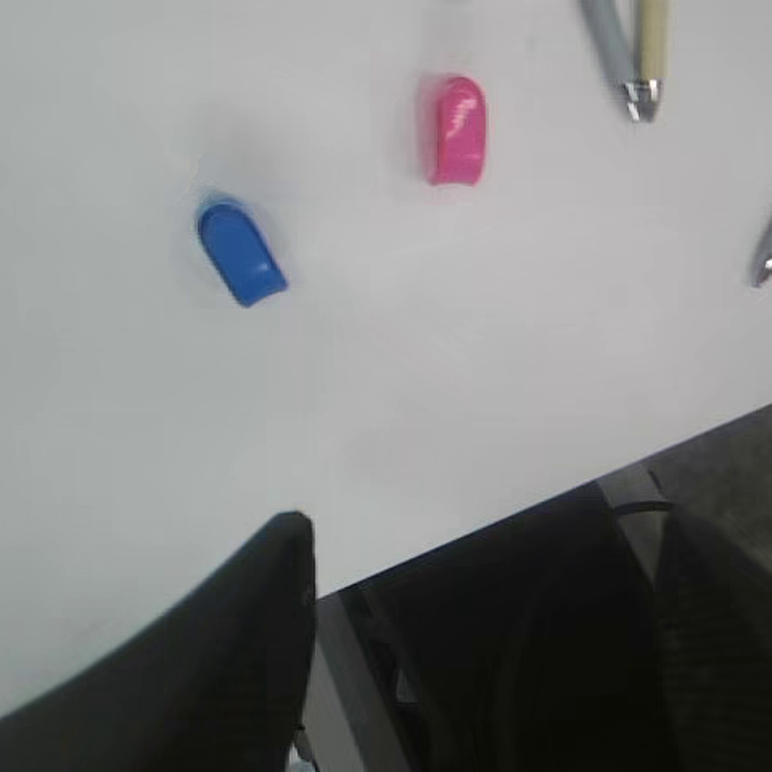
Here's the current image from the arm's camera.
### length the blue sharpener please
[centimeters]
Estimated 3.5 centimeters.

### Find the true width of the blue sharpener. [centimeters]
About 1.7 centimeters, judging by the image.

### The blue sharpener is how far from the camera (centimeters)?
That's 26.5 centimeters.

